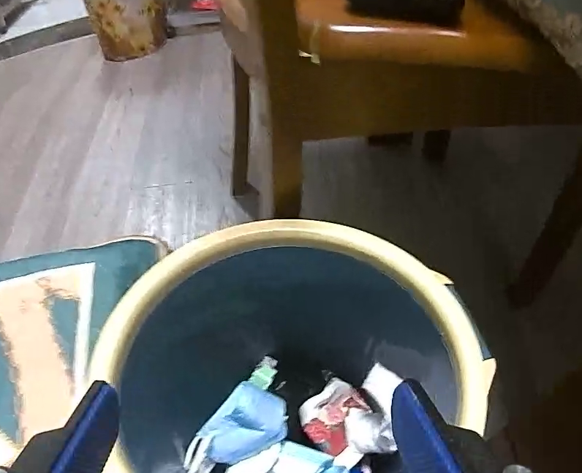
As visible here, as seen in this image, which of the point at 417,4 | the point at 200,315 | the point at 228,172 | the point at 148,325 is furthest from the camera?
the point at 228,172

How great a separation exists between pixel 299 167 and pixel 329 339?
0.563 ft

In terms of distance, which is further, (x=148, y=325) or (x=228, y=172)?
(x=228, y=172)

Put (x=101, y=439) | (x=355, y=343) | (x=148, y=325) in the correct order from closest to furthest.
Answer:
(x=101, y=439)
(x=148, y=325)
(x=355, y=343)

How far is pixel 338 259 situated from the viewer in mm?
351

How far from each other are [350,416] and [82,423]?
0.36 m

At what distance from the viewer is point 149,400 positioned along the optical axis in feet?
1.04

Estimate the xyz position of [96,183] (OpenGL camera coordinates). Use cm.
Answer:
(-37.2, 10.7, -80.8)

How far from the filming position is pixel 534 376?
533mm

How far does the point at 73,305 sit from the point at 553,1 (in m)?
0.42

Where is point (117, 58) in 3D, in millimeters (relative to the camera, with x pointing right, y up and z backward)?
(-493, 532, -1171)

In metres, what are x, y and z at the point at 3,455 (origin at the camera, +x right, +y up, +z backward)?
(-0.212, -0.159, -0.253)

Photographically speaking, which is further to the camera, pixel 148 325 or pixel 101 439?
pixel 148 325

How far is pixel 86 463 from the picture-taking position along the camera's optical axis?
79mm

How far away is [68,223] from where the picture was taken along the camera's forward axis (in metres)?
0.74

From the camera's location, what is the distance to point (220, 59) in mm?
1131

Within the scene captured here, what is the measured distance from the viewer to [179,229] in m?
0.72

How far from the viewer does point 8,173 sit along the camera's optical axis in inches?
33.62

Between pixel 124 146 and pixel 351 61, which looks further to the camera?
pixel 124 146

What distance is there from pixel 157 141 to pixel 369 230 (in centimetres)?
47.7

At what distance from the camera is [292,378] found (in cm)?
45.3

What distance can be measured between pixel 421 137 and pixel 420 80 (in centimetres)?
61.8

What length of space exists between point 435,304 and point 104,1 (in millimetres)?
1161
